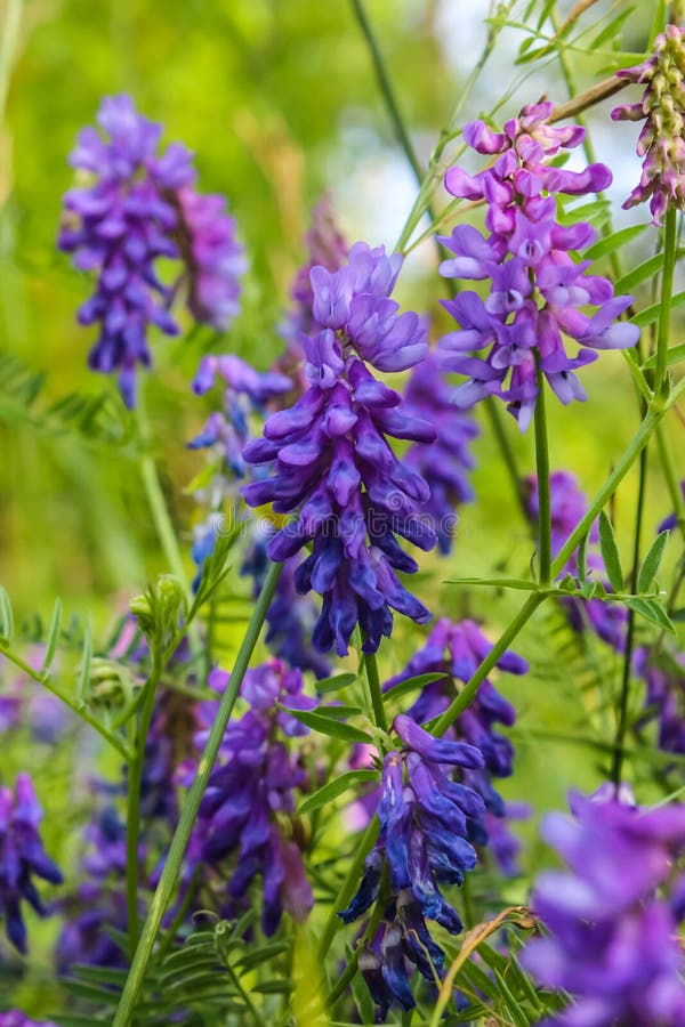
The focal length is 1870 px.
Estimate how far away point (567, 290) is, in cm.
20.7
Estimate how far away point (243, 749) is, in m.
0.241
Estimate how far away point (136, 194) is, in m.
0.324
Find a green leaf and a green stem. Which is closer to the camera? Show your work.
Green leaf: at (329, 726), depth ≈ 20.9 cm
Green stem: at (629, 635), depth ≈ 25.7 cm
Compare the depths: 20.9 < 25.7
Closer to the camera: green leaf
